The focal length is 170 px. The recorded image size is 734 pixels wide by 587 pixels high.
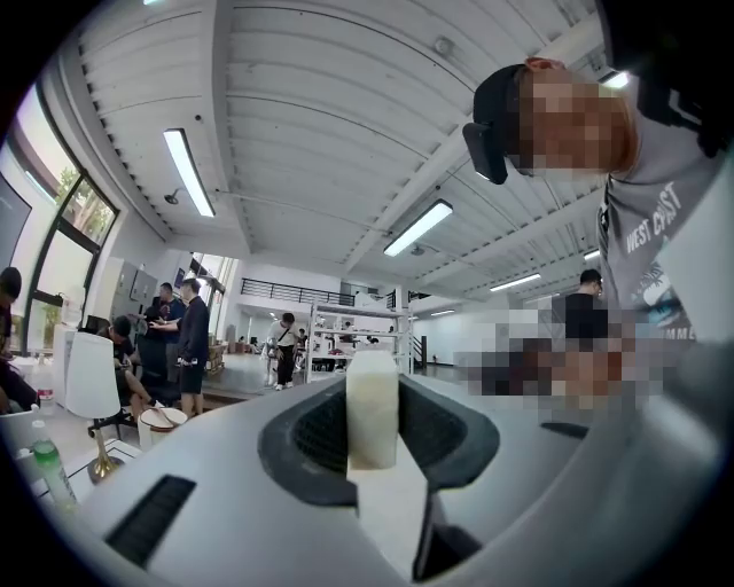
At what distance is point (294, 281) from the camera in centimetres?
669.4

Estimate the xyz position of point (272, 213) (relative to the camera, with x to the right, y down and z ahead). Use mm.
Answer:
(-1390, -1113, 2155)

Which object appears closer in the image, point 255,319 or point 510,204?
point 510,204

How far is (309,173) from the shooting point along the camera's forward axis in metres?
1.581

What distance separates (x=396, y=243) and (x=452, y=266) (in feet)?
6.054

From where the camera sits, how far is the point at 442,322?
6490mm

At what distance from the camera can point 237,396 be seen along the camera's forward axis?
2124 millimetres

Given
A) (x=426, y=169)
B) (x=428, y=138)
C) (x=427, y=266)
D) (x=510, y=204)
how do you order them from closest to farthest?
1. (x=428, y=138)
2. (x=426, y=169)
3. (x=510, y=204)
4. (x=427, y=266)

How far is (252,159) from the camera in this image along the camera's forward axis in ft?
4.326

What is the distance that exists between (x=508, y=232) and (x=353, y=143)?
2.591m

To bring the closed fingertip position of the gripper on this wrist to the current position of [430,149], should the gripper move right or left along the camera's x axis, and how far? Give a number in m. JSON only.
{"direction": "right", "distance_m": 0.547}

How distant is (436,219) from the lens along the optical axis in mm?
1708

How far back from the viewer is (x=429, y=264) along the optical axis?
3.607 meters

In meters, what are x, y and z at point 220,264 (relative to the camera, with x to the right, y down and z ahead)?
(-5.679, -1.055, 5.361)

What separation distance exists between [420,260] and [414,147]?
2371 mm

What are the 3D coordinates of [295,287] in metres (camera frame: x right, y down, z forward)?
(-3.008, -0.191, 6.644)

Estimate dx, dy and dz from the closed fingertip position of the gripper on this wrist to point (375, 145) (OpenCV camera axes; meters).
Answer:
(0.040, -1.376, 1.173)

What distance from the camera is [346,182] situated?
1725 millimetres

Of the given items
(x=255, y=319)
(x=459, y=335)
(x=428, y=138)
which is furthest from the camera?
(x=255, y=319)

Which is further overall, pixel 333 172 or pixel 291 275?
pixel 291 275

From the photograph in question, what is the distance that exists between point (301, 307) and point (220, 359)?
13.040 ft

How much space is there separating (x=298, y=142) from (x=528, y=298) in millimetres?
7008

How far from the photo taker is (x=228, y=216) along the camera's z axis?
2087 millimetres

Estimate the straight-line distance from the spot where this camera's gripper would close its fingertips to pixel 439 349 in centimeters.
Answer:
722.9

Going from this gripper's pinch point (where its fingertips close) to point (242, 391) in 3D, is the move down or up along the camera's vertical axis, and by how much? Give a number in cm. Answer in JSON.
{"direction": "down", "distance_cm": 163.4}

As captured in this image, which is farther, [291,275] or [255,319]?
[255,319]

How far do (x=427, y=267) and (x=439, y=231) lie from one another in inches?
52.96
